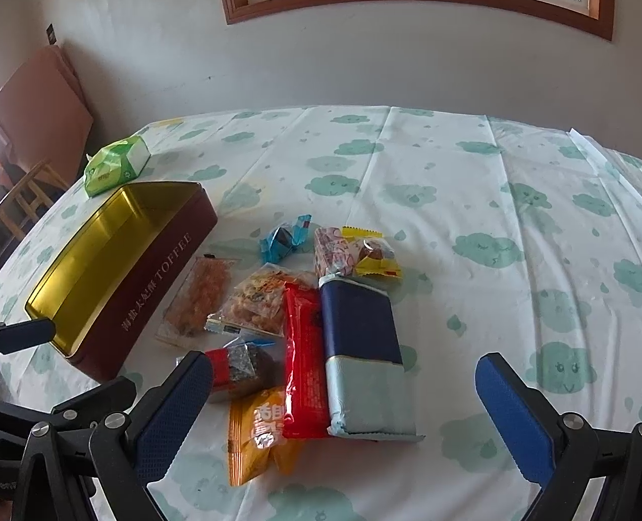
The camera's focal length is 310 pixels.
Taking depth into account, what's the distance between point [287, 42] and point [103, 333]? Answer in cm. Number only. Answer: 126.3
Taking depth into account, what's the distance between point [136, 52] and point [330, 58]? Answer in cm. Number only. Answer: 120.3
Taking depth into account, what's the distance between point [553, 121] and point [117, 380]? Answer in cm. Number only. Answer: 135.8
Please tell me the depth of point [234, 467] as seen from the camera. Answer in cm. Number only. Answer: 16.1
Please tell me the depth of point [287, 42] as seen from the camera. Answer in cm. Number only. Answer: 104.2
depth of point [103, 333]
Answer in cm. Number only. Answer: 21.5
